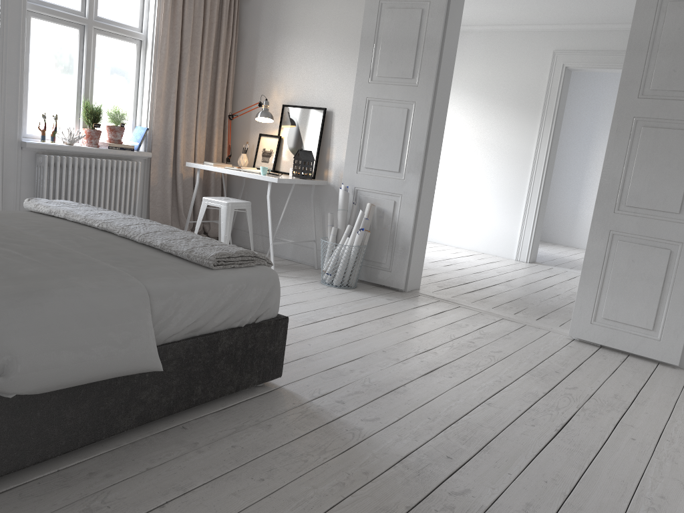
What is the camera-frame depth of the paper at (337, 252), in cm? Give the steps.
Edge pixels: (351, 226), (324, 272)
Actual size across the view ≈ 42.8 cm
Size in the image = √((351 − 324)² + (272 − 226)²) = 53 px
Focal length ≈ 590 px
Depth = focal length × actual size ÷ size in the image = 590 × 42.8 ÷ 53 = 476.5 cm
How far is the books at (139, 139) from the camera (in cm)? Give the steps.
Edge pixels: (145, 127), (134, 151)
Actual size across the view ≈ 22.7 cm
Size in the image = √((145 − 134)² + (151 − 127)²) = 26 px
Depth = focal length × actual size ÷ size in the image = 590 × 22.7 ÷ 26 = 515.1 cm
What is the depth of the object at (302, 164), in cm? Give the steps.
Edge pixels: (303, 149), (303, 179)
Actual size across the view ≈ 24.8 cm
Size in the image = 179 − 149 = 30 px
Depth = focal length × actual size ÷ size in the image = 590 × 24.8 ÷ 30 = 487.7 cm
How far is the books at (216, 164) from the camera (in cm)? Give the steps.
Edge pixels: (203, 163), (232, 165)
Actual size across the view ≈ 26.6 cm
Size in the image = √((232 − 203)² + (165 − 163)²) = 29 px
Depth = focal length × actual size ÷ size in the image = 590 × 26.6 ÷ 29 = 541.2 cm
